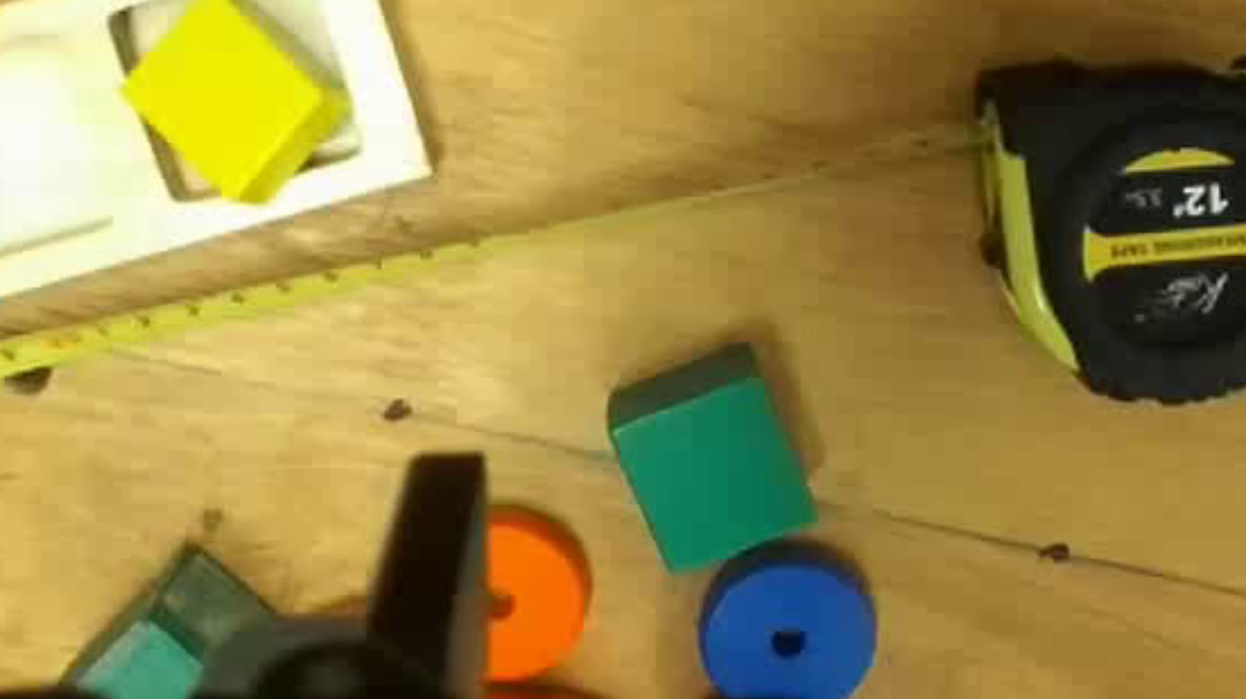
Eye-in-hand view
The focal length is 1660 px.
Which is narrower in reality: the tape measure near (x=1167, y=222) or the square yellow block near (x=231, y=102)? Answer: square yellow block
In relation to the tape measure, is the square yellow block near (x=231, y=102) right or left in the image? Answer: left
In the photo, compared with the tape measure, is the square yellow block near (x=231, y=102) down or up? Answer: up
